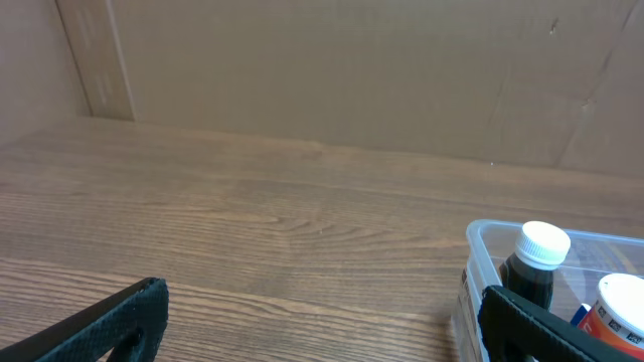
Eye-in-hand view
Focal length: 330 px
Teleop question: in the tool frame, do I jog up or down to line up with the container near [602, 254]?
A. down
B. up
A

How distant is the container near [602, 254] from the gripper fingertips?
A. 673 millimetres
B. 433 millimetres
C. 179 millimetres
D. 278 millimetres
D

